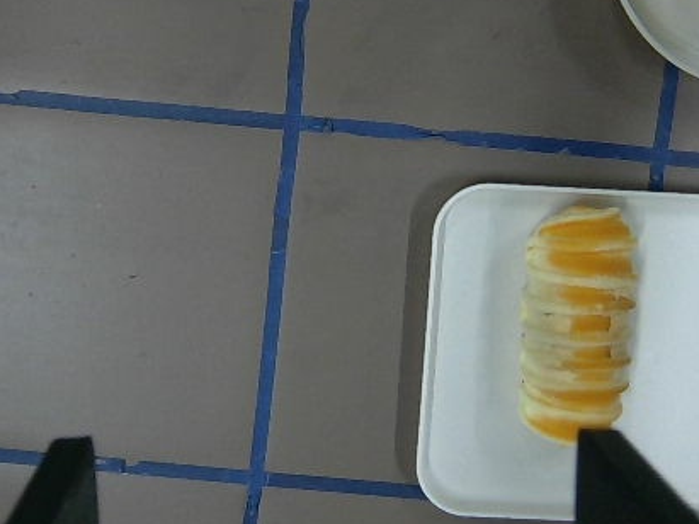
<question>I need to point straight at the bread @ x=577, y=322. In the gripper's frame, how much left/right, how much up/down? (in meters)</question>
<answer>0.171 meters right / 0.066 meters down.</answer>
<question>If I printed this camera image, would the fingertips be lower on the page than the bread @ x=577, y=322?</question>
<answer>Yes.</answer>
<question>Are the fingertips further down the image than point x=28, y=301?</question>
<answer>Yes.</answer>
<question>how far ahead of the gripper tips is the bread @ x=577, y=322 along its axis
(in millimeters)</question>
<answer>309 millimeters.</answer>
